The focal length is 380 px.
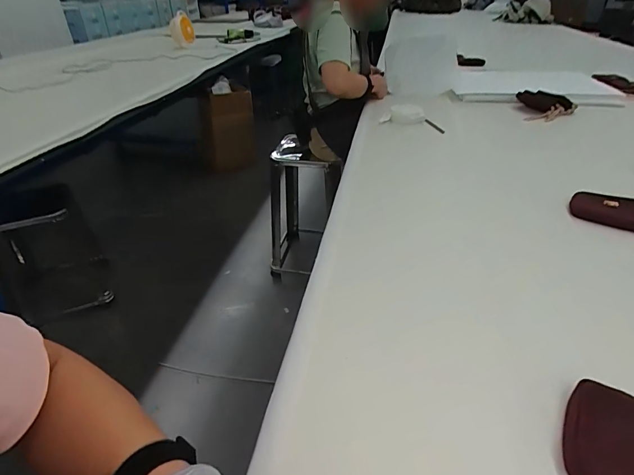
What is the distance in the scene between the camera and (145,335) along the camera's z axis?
1664 millimetres

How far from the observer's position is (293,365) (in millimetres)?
425

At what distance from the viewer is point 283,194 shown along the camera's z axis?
171.6cm

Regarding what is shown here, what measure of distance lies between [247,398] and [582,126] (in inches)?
53.18

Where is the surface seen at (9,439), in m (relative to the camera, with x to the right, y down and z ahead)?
(-0.186, 0.122, 0.228)

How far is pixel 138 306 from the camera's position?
5.643 ft

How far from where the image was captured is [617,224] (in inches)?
24.91

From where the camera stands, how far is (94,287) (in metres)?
1.730

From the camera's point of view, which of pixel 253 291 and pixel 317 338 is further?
pixel 253 291

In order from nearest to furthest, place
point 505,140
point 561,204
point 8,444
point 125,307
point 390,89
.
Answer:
point 8,444 → point 561,204 → point 505,140 → point 390,89 → point 125,307

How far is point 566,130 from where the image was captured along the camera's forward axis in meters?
1.070

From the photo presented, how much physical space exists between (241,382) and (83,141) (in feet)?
3.524

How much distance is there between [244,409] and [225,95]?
210.8cm

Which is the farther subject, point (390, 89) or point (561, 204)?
point (390, 89)

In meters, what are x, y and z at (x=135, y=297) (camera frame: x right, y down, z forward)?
(-0.829, 0.273, 1.717)

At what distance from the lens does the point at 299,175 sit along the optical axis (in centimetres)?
152.9

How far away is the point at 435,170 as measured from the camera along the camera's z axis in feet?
3.537

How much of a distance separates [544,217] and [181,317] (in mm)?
1547

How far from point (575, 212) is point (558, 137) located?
0.519 m

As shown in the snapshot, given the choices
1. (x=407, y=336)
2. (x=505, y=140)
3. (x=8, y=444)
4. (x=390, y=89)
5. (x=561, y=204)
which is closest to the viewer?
(x=8, y=444)

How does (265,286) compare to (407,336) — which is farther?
(265,286)

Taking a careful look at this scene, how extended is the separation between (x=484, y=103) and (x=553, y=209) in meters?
0.624

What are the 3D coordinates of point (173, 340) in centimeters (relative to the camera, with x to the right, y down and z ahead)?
(-64.0, 46.1, 168.5)
